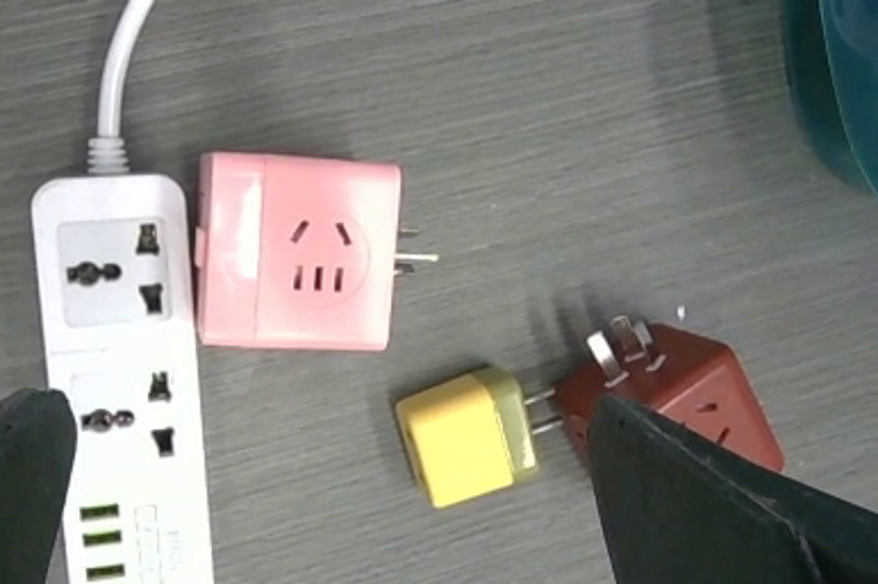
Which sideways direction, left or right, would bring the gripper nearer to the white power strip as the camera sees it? left
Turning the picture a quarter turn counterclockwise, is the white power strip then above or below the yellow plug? below
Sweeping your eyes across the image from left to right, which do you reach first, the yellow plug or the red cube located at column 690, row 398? the yellow plug
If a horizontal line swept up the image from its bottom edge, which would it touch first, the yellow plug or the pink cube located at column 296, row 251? the yellow plug
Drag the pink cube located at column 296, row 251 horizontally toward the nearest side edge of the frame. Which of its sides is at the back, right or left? right
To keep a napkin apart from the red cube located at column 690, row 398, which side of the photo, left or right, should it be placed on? left
